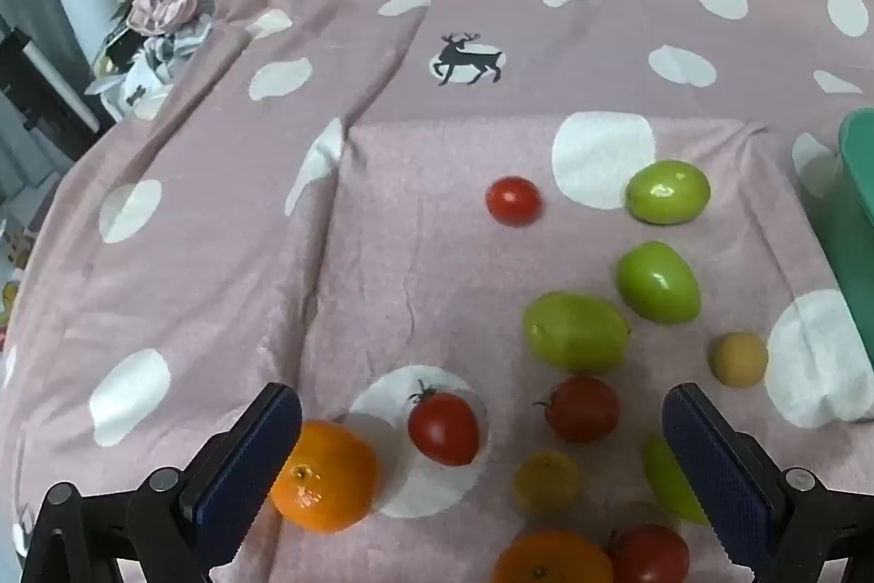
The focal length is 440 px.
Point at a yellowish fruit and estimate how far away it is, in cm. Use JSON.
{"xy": [548, 481], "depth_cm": 14.8}
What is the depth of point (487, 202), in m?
0.238
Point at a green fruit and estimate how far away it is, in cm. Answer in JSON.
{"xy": [579, 333], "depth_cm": 17.7}
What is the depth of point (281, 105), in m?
0.344
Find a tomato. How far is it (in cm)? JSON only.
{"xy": [513, 199], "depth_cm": 23.2}
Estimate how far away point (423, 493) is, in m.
0.164
